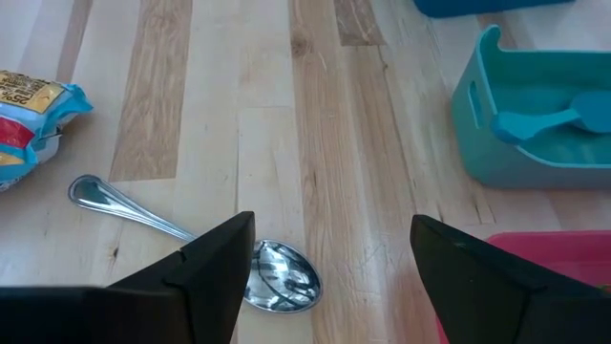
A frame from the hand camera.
Expressed in the hand's own frame, the displacement to the metal spoon at (x=272, y=278) is 30 mm left, 63 mm down and 48 mm forward.
To bring the fingertips to the teal spoon at (x=544, y=118), the gripper must move 132 mm right, 21 mm up and 89 mm forward.
